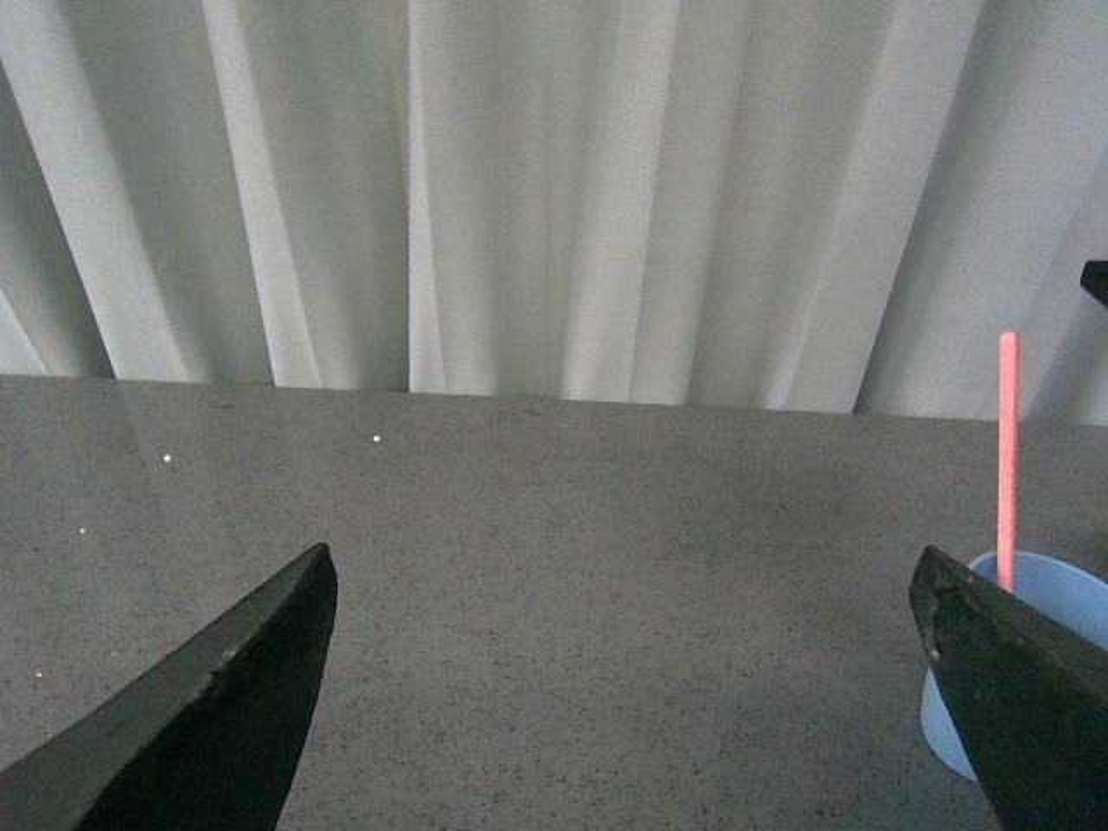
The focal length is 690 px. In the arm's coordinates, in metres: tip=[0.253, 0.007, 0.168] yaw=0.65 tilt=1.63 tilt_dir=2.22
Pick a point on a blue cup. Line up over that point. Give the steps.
Blue cup: at (1056, 587)
Going straight down, the gripper lands: below the picture
Offset right in the picture ~ 0.248 m
Offset up in the picture ~ 0.189 m
Picture right, in the arm's axes = (cos(yaw), sin(yaw)) = (cos(0.65), sin(0.65)) = (0.796, 0.605)
Picture up, in the arm's axes = (-sin(yaw), cos(yaw)) = (-0.605, 0.796)
Move = offset right * picture right + offset up * picture up = 0.248 * (0.796, 0.605) + 0.189 * (-0.605, 0.796) = (0.083, 0.300) m
Target = tip + move = (0.253, 0.007) + (0.083, 0.300) = (0.336, 0.307) m
Length of the move = sqrt(0.083**2 + 0.300**2) = 0.311 m
Lined up already (within 0.02 m)? 0.311 >= 0.02, so no
